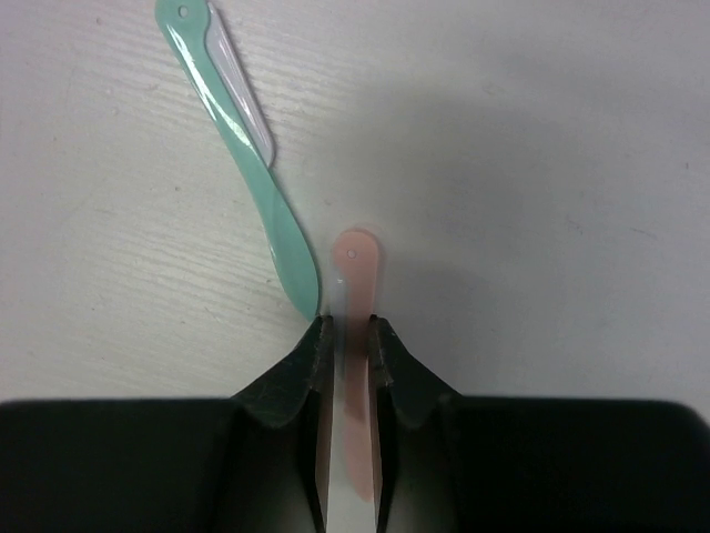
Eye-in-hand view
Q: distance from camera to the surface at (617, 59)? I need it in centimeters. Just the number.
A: 12.6
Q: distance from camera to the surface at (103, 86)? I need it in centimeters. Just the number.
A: 12.9
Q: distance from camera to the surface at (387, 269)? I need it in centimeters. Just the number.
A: 14.3
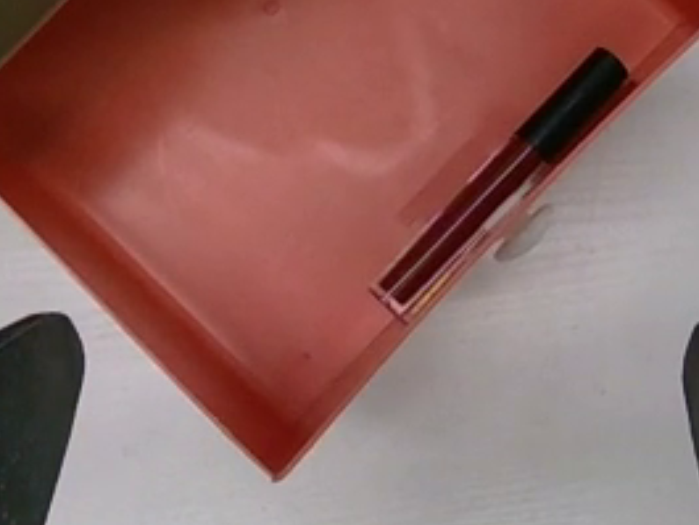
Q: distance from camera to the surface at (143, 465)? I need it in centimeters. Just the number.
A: 39.4
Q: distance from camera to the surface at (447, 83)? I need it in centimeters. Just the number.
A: 31.6
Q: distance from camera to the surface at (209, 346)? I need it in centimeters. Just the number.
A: 31.8
